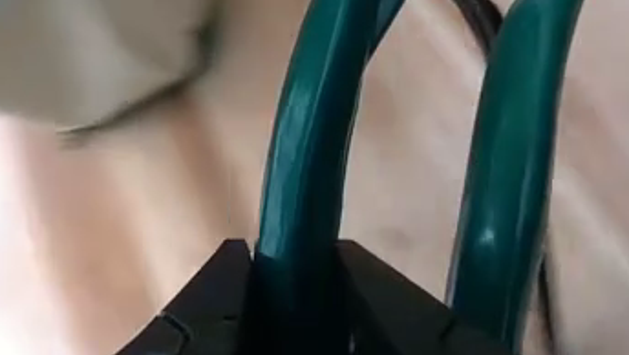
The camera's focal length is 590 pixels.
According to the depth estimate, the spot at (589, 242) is 17.8 cm from the camera.
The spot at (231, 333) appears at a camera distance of 6.9 cm.
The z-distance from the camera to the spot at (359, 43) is 10.1 cm.
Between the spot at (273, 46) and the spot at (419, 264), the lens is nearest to the spot at (419, 264).
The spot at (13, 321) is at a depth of 23.8 cm.
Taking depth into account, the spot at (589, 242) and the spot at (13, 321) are 21.8 cm apart.
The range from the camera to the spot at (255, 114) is 22.8 cm.
